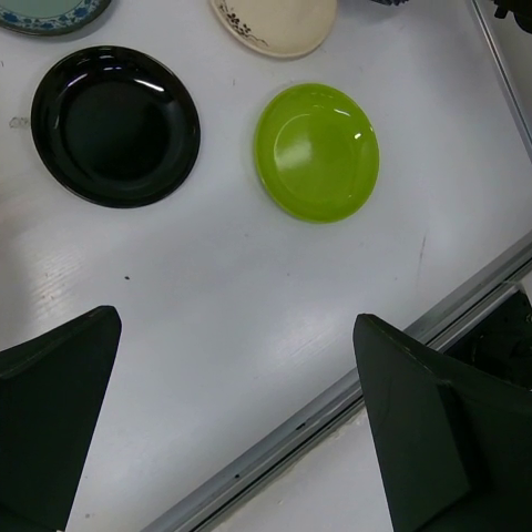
Compared with the left side of the image, does the right side show more or less of the black plate @ (115, 125)?

less

If one arm comes in from the left edge of the photo and another from the right, which arm is nearer to the black plate @ (115, 125), right or left?

left

